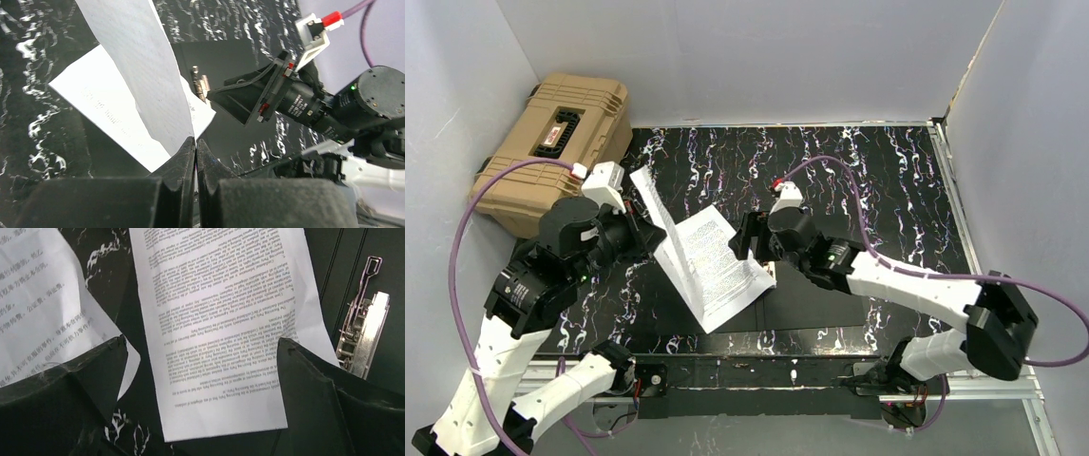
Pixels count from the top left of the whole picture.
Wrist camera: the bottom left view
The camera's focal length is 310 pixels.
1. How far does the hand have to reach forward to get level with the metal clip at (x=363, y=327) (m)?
Roughly 0.061 m
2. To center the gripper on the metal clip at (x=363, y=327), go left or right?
Right
